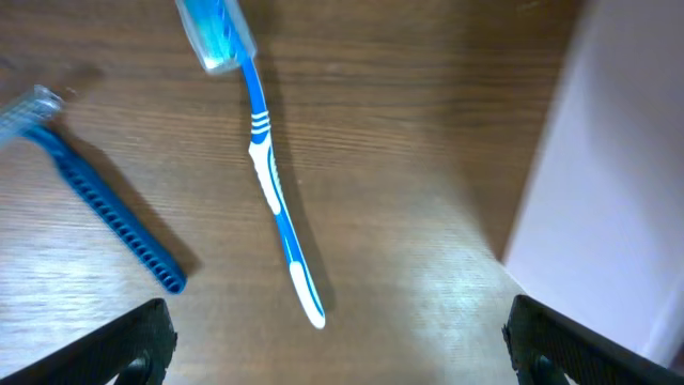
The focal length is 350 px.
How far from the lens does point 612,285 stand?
0.140 meters

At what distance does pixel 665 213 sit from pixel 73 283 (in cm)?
28.0

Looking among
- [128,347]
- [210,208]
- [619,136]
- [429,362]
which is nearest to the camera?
[128,347]

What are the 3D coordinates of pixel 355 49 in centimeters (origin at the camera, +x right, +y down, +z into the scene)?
(0.6, -6.9, 16.6)

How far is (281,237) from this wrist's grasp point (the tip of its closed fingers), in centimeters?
9.9

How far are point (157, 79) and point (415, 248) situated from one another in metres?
0.162

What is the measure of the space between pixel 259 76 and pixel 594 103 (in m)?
0.159

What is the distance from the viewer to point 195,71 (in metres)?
0.162

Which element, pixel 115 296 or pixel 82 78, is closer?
pixel 82 78

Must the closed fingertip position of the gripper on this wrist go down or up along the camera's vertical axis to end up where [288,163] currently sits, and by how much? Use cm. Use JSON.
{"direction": "up", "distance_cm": 4.9}

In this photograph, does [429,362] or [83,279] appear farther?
[429,362]

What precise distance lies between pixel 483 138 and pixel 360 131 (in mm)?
68

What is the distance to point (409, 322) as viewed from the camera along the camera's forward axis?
0.226m

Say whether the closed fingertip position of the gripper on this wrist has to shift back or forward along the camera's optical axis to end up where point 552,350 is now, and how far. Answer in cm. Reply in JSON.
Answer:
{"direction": "back", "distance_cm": 2.0}

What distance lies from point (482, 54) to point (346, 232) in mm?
117

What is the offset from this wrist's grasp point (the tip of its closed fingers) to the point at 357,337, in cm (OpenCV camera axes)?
(1.0, 6.0, 13.0)

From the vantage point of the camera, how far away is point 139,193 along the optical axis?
17.8cm

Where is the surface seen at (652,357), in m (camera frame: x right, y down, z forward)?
(0.110, 0.058, 0.122)

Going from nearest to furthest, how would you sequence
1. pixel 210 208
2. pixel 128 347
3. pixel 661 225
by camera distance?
1. pixel 128 347
2. pixel 661 225
3. pixel 210 208

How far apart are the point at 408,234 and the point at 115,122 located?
0.163 metres

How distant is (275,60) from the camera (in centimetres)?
16.4

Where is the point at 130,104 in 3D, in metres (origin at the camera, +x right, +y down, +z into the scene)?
(-0.101, -0.042, 0.164)

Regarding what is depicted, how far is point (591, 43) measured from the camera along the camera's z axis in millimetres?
170

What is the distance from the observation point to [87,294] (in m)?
0.195

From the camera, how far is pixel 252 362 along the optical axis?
0.735ft

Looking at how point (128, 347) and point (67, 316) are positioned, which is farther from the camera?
point (67, 316)

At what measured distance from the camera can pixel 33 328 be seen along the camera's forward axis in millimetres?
199
